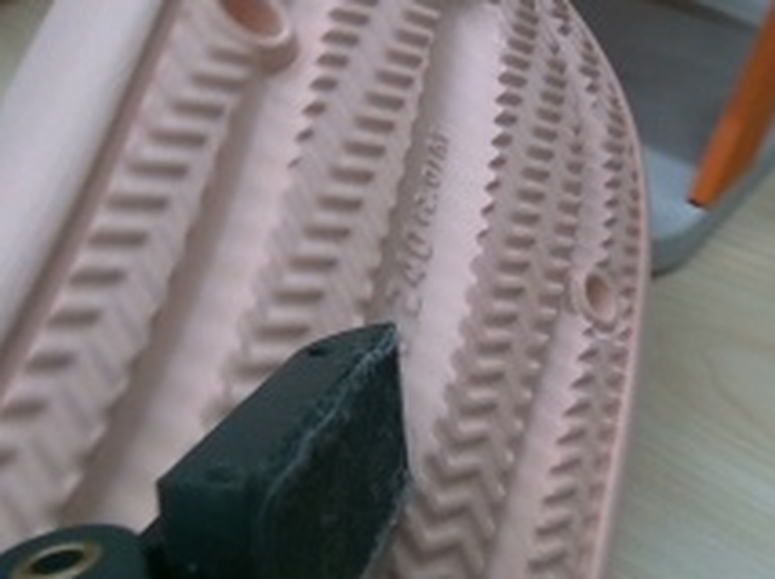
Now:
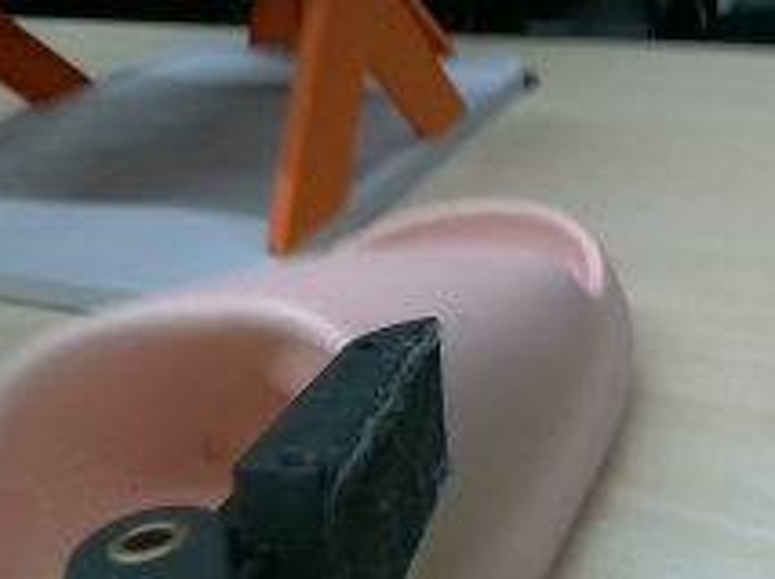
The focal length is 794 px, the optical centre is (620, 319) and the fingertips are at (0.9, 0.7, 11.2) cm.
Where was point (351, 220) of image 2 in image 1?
[753, 177]
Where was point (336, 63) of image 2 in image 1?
out of view
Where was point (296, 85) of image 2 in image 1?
[764, 18]
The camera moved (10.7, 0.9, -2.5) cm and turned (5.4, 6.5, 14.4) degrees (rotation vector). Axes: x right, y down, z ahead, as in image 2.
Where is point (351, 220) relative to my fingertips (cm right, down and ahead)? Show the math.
Same point in image 1: (753, 177)
Lens distortion: small
With the camera's turn undone = (753, 177) rotated by (-5.4, -6.5, -14.4) degrees = (632, 237)
Shift in x = 632 - 351 = 281 px
Pixels from centre = 632 - 620 = 12 px
Depth = (focal length × move right - pixels from centre × move ahead) / shift = (794 × 10.7 - 12 × (-2.5)) / 281 = (8495.8 - (-30)) / 281 = 8525.8 / 281 = 30.3 cm
Right of the camera = (x - centre x) × depth / focal length = (351 - 620) × 30.3 / 794 = -10.3 cm
Down from the camera = (y - centre y) × depth / focal length = (220 - 319) × 30.3 / 794 = -3.8 cm
From the fingertips = (right, down, depth) - fingertips = (-10.3, -3.8, 30.3) - (0.9, 0.7, 11.2) = (-11.2, -4.5, 19.1) cm
Would closing now pinch that exact spot? no
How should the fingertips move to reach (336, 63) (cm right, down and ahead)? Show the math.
Same point in image 1: out of view, so can't triangulate
Depth by eye ≈ 28.0 cm
Right of the camera = (x - centre x) × depth / focal length = (336 - 620) × 28.0 / 794 = -10.0 cm
Down from the camera = (y - centre y) × depth / focal length = (63 - 319) × 28.0 / 794 = -9.0 cm
From the fingertips = (right, down, depth) - fingertips = (-10.0, -9.0, 28.0) - (0.9, 0.7, 11.2) = (-10.9, -9.7, 16.8) cm
Would closing now pinch that exact spot? no
